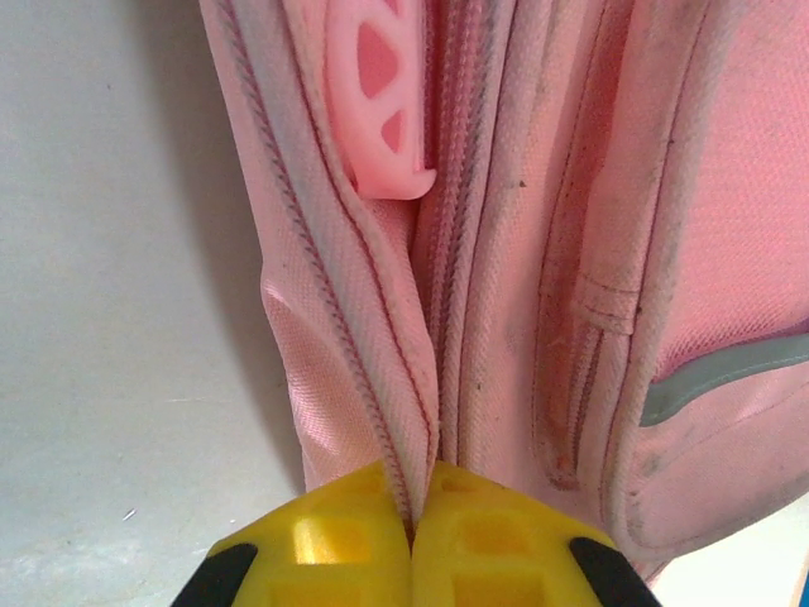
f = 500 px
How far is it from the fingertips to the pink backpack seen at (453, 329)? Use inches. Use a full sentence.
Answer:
Distance from the claw tips to the pink backpack seen at (453, 329) is estimated at 1.2 inches.
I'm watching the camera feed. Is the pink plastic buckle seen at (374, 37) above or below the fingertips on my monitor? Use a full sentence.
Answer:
In the photo, the pink plastic buckle seen at (374, 37) is above the fingertips.
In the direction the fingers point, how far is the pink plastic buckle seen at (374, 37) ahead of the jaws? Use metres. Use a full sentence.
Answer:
Along the tool axis, the pink plastic buckle seen at (374, 37) sits beyond the tool tip by 0.020 metres.
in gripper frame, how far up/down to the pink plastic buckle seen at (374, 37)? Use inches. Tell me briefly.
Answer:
You'd move 3.0 inches up.
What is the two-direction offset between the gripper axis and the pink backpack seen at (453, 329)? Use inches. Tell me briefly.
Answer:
Move the gripper 0.3 inches right and 1.0 inches up.
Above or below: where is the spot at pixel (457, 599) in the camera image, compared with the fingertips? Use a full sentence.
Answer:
In the camera image, the spot at pixel (457, 599) is below the fingertips.
